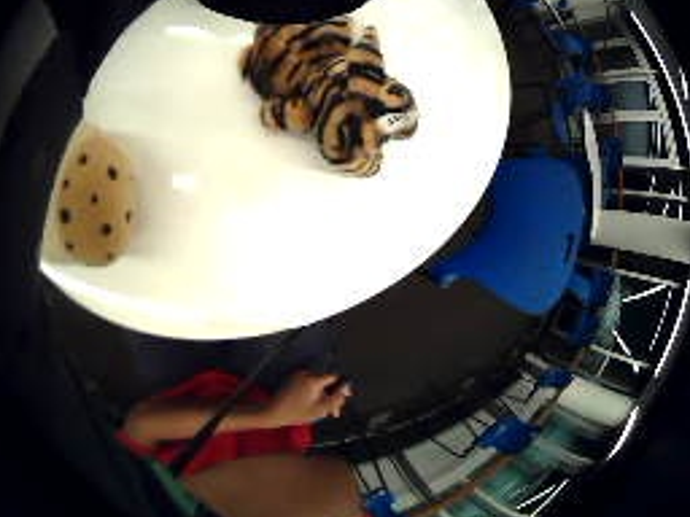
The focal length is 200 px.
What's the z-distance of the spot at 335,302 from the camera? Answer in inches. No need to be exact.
~9 in
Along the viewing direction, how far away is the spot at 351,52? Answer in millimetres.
~90 mm
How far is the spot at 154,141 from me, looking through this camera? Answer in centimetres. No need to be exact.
~11 cm
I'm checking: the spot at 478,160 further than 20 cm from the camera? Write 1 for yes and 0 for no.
1
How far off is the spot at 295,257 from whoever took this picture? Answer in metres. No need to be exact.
~0.19 m
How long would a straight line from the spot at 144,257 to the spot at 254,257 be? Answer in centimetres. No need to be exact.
~11 cm
